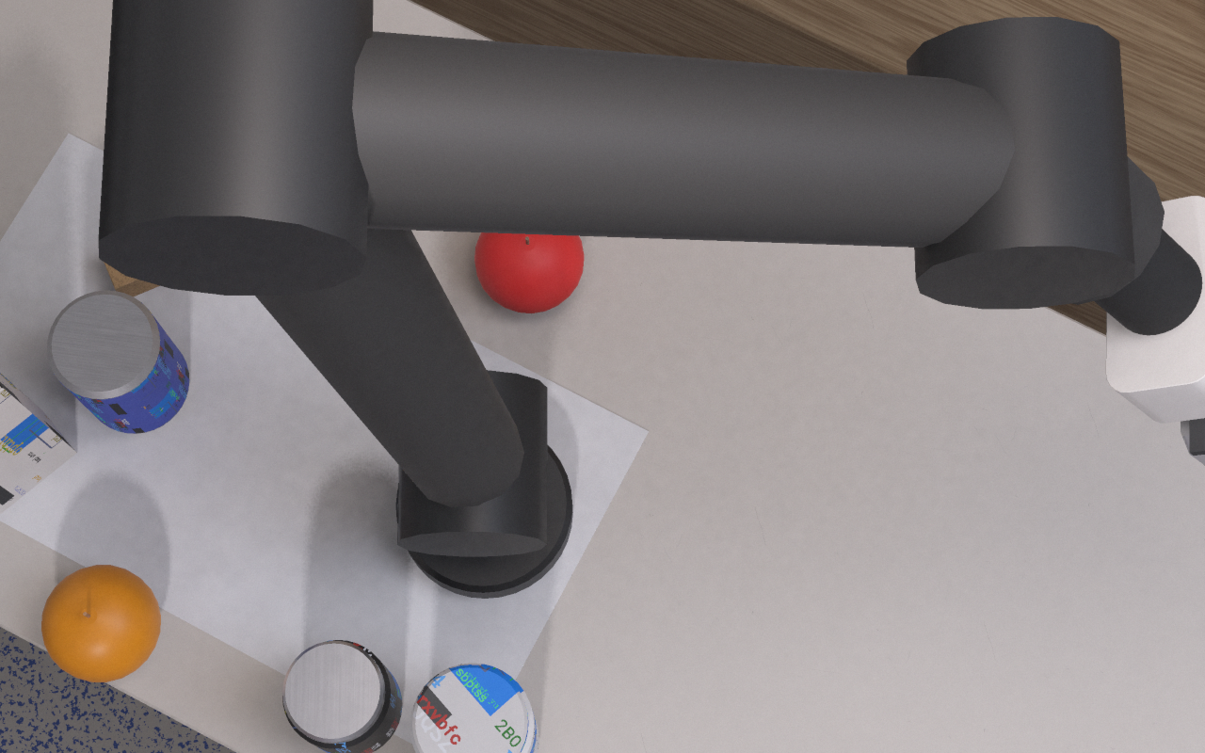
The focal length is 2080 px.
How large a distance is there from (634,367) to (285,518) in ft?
0.872

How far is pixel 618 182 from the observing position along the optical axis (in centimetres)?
76.2

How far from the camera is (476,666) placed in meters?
1.274

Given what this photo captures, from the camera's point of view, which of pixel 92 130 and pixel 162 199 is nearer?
pixel 162 199

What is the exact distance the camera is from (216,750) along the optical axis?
225.0cm

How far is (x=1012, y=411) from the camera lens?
4.795 ft

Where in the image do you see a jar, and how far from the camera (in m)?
(342, 697), 1.304 m

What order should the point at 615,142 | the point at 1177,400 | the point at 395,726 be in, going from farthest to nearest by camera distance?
the point at 395,726
the point at 1177,400
the point at 615,142

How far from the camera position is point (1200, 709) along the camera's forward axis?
1.410 meters

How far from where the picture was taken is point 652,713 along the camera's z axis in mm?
1409

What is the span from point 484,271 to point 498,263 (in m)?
0.016

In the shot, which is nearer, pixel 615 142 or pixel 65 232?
pixel 615 142

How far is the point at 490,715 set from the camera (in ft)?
4.155

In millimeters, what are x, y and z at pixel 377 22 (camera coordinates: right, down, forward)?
(-166, -262, 1534)

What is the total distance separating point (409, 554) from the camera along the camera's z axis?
1.426 meters

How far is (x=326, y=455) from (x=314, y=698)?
0.687 feet

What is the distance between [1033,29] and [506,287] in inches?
24.62

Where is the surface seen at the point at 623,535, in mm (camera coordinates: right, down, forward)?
(15, 110, 1439)
